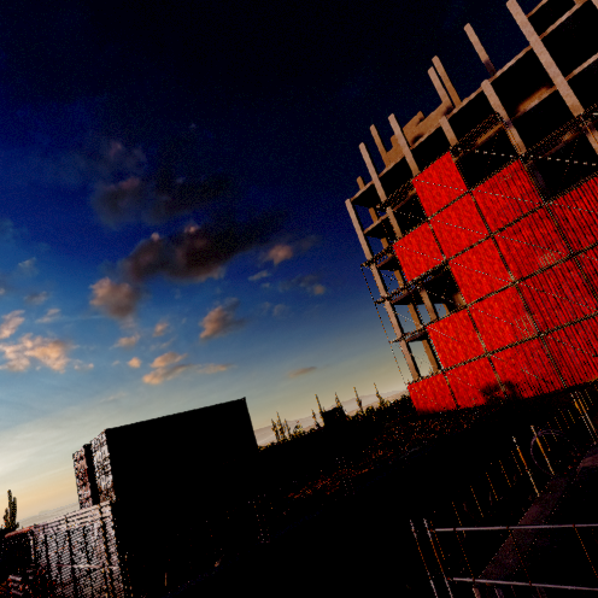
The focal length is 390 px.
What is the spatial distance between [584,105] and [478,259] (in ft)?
50.4

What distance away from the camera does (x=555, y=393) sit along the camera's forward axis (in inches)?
901

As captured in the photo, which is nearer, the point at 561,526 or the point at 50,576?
the point at 561,526

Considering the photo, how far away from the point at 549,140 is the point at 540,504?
2787 cm

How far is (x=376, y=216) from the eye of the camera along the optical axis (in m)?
43.0

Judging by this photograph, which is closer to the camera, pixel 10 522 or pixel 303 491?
pixel 303 491

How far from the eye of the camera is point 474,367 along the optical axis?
28.6 meters

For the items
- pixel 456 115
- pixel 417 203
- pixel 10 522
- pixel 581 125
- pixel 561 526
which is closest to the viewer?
pixel 561 526

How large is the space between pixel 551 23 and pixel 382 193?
2330 cm

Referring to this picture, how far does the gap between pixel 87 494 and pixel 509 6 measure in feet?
135

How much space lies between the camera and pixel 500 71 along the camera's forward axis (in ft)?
96.7

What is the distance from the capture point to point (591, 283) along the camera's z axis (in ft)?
80.6

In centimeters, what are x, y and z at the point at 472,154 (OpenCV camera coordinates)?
(1461, -1202, 3147)

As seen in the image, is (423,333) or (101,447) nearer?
(101,447)

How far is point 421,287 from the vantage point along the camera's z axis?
34.3m

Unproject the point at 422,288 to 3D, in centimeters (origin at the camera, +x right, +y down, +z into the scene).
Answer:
(1065, -85, 3198)

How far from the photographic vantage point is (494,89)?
102 ft

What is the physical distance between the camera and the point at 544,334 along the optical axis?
24964mm

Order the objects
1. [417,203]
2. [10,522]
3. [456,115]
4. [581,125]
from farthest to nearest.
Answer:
[10,522] > [417,203] > [456,115] > [581,125]

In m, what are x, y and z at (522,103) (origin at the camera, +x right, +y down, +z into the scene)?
(19.10, -16.60, 31.69)

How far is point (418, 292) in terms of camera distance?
36.0 meters

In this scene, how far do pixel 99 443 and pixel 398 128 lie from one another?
34459 millimetres

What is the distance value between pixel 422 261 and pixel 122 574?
28799 millimetres
